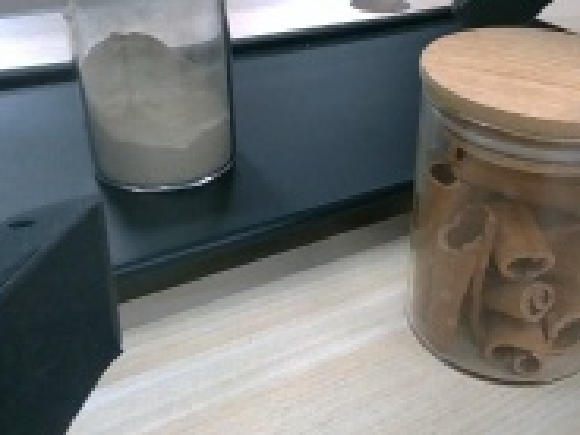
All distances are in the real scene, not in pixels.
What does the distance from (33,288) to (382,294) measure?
0.18m

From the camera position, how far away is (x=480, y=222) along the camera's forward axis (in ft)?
0.61

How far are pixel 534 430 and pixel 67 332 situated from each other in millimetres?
151

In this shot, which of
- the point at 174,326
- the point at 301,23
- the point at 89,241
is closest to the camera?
the point at 89,241

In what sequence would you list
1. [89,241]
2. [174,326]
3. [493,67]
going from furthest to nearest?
[174,326]
[493,67]
[89,241]

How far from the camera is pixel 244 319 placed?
23.7 cm

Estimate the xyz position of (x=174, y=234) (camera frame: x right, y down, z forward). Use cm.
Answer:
(-4.2, 0.6, 26.8)

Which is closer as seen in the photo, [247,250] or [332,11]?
[247,250]

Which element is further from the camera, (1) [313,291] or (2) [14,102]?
(2) [14,102]

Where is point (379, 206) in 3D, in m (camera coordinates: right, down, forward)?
(0.037, -0.005, 0.279)

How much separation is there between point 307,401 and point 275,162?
140 millimetres

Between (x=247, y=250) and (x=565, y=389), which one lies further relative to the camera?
(x=247, y=250)

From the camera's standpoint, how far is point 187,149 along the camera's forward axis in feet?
0.94

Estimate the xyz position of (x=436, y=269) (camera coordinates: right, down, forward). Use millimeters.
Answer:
(45, 16, 205)

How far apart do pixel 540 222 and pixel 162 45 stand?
0.16 metres

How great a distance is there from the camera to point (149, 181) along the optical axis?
0.29 meters

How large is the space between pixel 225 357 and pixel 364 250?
0.249 feet

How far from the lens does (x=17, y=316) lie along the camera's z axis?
7.4cm

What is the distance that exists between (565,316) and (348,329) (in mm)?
72

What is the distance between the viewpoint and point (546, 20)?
0.57 metres

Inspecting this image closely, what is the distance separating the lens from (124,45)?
0.852 feet

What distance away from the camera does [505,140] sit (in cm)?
16.8

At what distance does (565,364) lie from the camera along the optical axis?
204mm
